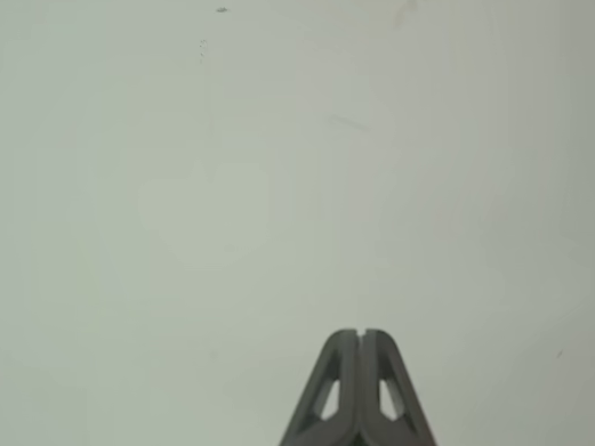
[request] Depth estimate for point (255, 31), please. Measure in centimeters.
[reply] About 52.8 cm
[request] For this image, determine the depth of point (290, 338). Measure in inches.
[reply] About 24.8 in
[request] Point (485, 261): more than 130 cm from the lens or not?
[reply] No
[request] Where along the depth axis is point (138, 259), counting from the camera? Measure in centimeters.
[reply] About 60.9 cm
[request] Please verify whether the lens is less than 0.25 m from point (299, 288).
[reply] No
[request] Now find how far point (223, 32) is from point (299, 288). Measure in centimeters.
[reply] About 25.9 cm
